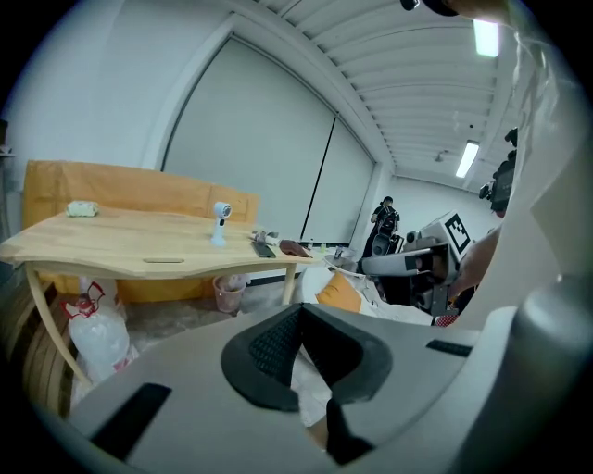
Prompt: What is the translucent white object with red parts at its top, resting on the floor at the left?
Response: A plastic bag

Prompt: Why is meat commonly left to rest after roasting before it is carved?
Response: Resting helps the meat retain its juices when it is cut.

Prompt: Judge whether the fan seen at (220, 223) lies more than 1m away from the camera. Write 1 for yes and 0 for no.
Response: 0

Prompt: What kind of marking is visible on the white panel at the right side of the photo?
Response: Black-and-white square marker

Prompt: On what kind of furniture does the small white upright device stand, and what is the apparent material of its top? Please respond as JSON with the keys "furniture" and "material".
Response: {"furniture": "table", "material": "light wood"}

